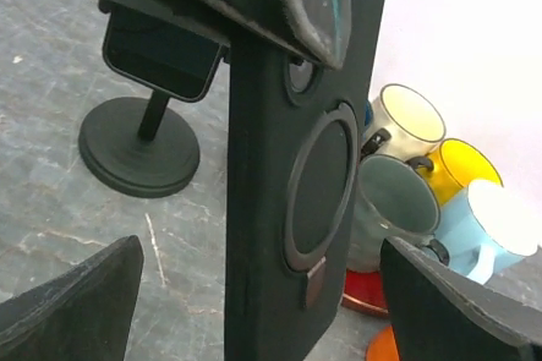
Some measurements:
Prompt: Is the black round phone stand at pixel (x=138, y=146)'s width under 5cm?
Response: no

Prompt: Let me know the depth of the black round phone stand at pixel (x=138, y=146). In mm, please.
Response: 430mm

